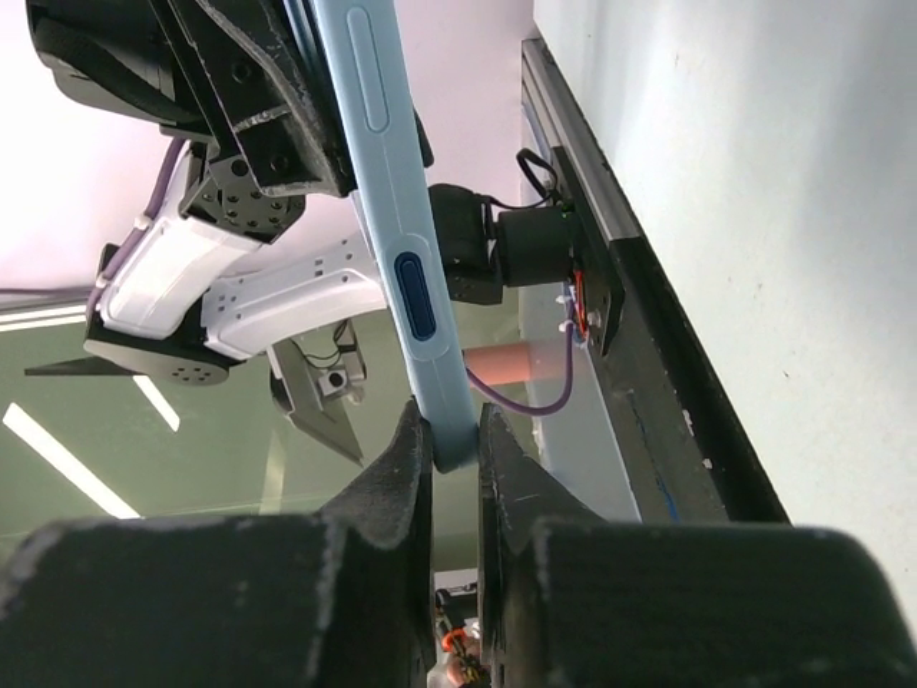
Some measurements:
Along the tool's pointing axis, how far past the tip is the blue case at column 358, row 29 (meters)?
~0.015 m.

Is the blue case right of the gripper or left of it?
Left.

